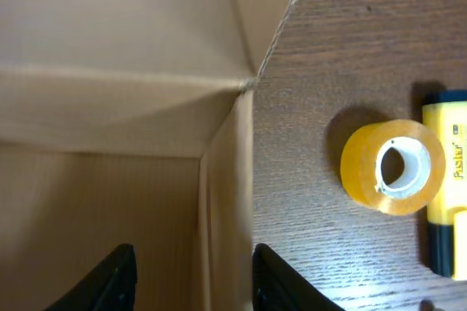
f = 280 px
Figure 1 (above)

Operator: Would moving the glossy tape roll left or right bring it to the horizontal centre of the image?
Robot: Left
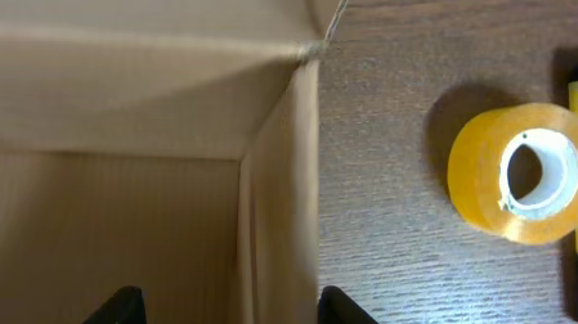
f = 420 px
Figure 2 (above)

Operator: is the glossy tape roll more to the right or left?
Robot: Right
